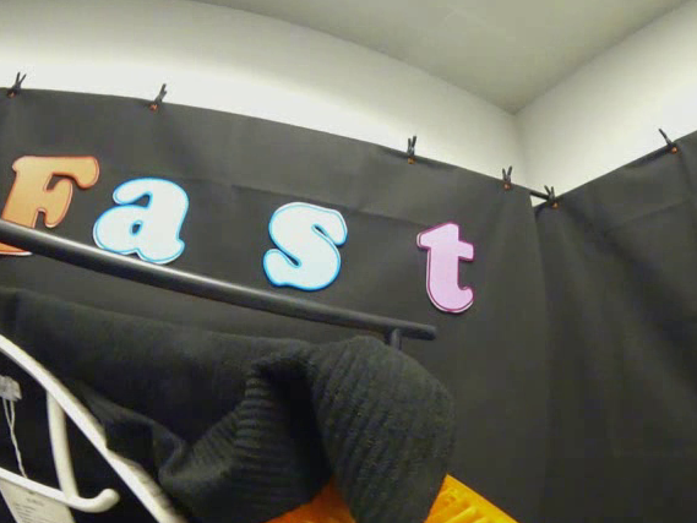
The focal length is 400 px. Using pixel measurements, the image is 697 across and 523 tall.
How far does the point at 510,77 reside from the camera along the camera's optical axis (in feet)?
6.277

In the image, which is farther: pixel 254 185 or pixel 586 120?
pixel 586 120

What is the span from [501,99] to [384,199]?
5.318 feet

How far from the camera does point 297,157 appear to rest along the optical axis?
3.440ft

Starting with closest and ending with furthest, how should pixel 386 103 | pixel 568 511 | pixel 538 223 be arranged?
pixel 568 511 → pixel 538 223 → pixel 386 103

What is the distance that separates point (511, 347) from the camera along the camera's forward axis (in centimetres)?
99.4

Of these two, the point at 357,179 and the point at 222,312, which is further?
the point at 357,179

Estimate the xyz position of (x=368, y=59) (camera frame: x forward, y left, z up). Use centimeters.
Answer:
(175.8, -8.6, 117.0)

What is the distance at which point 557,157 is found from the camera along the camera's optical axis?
5.478 ft

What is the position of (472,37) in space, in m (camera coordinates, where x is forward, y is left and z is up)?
(1.696, -0.639, 1.360)

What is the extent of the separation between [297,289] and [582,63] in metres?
2.112

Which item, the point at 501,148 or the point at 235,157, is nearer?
the point at 235,157

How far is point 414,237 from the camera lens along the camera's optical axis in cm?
105.0

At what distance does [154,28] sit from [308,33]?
2.521 feet

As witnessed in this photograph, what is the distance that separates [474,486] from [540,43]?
2.268 m

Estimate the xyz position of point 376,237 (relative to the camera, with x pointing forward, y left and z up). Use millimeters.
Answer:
(1016, -73, 72)

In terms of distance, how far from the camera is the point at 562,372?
3.353ft

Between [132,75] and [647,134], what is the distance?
2121mm

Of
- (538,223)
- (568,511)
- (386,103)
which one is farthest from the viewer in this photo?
(386,103)

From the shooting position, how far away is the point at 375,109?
1624 millimetres

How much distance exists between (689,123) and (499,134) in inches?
41.56

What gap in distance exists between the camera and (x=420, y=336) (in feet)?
1.365

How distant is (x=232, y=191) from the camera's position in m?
0.955
